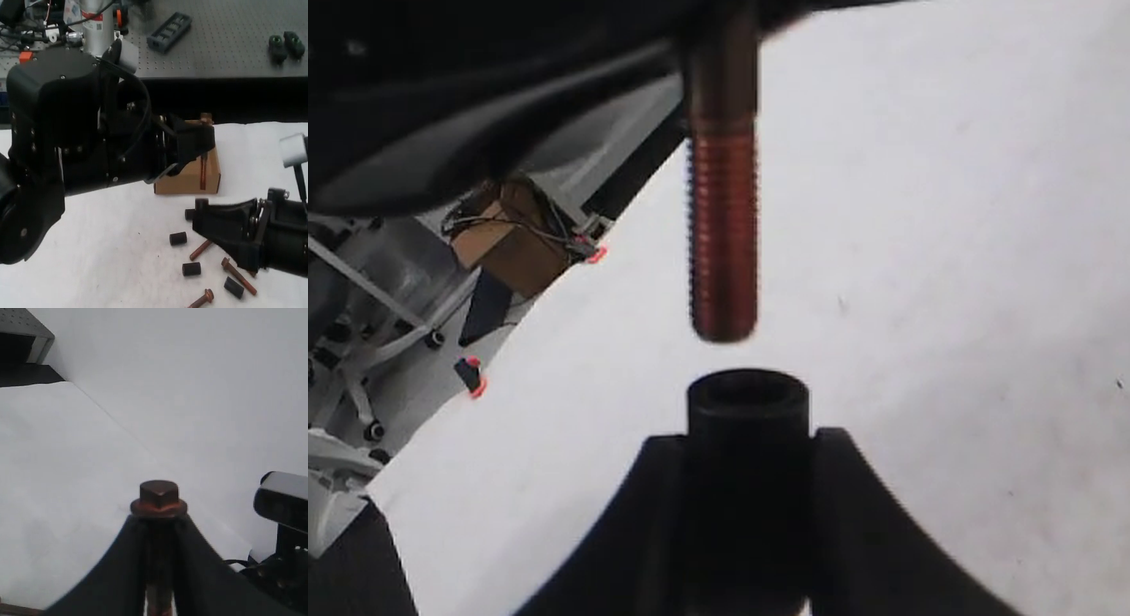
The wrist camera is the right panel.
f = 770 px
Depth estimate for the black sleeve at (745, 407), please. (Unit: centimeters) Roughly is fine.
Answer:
I'd estimate 11 cm.
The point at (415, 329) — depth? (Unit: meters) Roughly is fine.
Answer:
The depth is 2.71 m.
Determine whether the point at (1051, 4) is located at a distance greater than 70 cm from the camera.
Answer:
no
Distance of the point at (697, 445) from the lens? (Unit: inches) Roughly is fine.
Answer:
The camera is 4 in from the point at (697, 445).
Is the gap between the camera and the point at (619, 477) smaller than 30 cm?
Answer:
no
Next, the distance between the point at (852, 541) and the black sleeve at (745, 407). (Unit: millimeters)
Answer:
Close to 27 mm.
